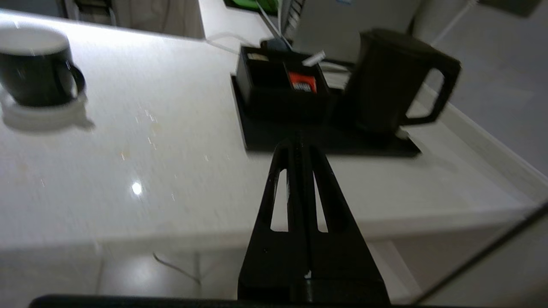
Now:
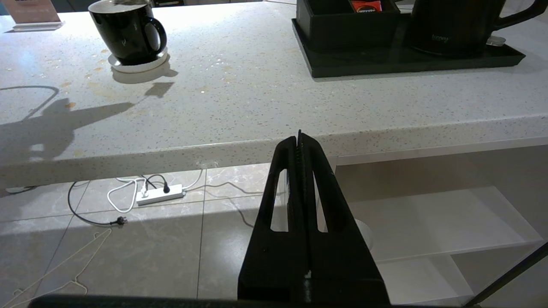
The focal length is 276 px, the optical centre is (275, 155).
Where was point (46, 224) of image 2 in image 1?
out of view
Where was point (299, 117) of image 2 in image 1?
[229, 204]
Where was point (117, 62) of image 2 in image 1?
[12, 101]
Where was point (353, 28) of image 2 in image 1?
[289, 104]
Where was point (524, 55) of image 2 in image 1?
[420, 152]
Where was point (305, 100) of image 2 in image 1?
[237, 180]
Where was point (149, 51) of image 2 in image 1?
[60, 94]
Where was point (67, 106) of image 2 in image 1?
out of view
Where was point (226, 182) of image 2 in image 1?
hidden
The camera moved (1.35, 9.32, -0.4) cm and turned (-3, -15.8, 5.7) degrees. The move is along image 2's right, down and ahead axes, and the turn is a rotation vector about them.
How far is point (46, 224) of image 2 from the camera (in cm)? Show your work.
In image 1: out of view, so can't triangulate
Estimated depth ≈ 126.9 cm
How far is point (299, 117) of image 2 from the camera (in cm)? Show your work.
In image 1: (229, 204)
Lens distortion: small
Without the rotation = (229, 204) rotated by (3, 15.8, -5.7) degrees = (310, 189)
Parallax in y = 189 − 117 = 72 px
Pixels from centre = 189 − 155 = 34 px
Depth = (focal length × move down − pixels from centre × move ahead) / parallax = (276 × 9.32 − 34 × (-0.4)) / 72 = (2572.32 − (-13.6)) / 72 = 2585.92 / 72 = 35.9 cm
